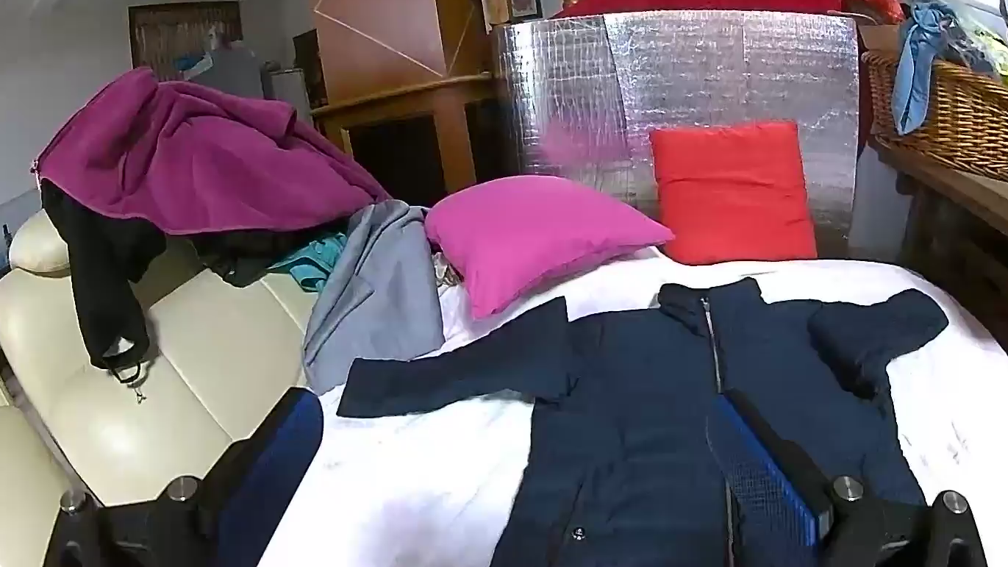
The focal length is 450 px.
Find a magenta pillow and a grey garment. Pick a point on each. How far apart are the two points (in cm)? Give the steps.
Magenta pillow: pixel (513, 233), depth ≈ 77.3 cm
Grey garment: pixel (379, 300), depth ≈ 78.9 cm
Difference in the image plane ≈ 27.0 cm
Depth difference = 78.9 - 77.3 = 1.6 cm
Total distance = √(difference in the image plane² + depth difference²) = √(27.0² + 1.6²) = 27.0 cm
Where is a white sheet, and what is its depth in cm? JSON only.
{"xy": [379, 555], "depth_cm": 39.1}
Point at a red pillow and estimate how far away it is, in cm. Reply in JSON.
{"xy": [730, 184], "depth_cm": 99.1}
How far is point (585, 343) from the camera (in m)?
0.675
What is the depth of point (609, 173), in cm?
121.0
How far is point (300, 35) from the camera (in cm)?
410.4
